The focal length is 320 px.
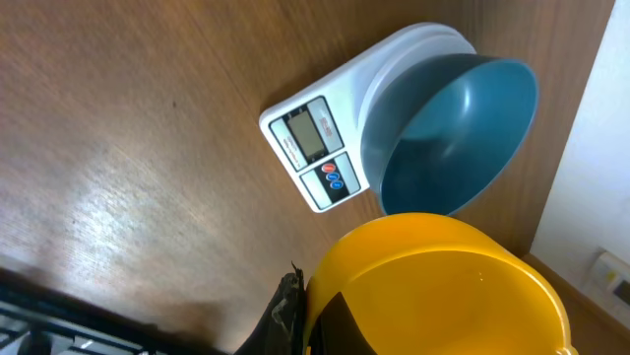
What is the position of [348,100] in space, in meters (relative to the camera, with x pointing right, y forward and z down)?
(0.030, 0.293, -0.071)

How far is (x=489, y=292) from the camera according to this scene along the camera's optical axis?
0.100 meters

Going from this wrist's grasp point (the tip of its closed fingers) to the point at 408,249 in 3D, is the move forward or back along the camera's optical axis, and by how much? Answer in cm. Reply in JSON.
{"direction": "back", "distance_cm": 1.8}

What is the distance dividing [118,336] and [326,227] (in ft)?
0.901

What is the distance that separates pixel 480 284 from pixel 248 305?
1.373ft

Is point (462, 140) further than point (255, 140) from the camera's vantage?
Yes

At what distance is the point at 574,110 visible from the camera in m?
0.550

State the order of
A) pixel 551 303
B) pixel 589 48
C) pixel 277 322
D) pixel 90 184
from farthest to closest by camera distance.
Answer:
pixel 589 48 > pixel 90 184 > pixel 551 303 > pixel 277 322

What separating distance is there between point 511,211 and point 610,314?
41.1 cm

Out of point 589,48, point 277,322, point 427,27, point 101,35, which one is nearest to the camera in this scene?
point 277,322

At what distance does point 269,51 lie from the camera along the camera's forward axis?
0.258 m

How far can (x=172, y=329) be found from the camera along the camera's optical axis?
0.417m

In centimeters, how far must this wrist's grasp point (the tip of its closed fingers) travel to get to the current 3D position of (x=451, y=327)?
5.1

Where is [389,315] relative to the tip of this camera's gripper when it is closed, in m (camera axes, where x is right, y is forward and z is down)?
(0.025, 0.009, 0.011)

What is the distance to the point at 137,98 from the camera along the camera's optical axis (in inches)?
9.26

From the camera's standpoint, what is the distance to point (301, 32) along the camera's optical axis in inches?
10.22

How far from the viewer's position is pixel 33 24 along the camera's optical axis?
188 mm

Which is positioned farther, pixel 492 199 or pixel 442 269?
pixel 492 199

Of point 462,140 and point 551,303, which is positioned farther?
point 462,140

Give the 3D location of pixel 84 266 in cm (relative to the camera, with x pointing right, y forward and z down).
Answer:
(-22.0, 30.1, 8.4)

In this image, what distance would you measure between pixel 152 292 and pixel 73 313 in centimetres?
7.3

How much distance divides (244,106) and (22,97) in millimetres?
147

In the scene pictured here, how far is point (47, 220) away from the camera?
26.0cm

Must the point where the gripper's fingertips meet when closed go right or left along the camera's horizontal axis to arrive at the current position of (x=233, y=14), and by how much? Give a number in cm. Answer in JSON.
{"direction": "left", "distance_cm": 5.8}

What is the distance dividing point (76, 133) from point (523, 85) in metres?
0.357

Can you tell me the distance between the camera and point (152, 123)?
9.88 inches

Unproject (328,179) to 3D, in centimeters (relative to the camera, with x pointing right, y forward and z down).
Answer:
(1.4, 35.1, 0.2)
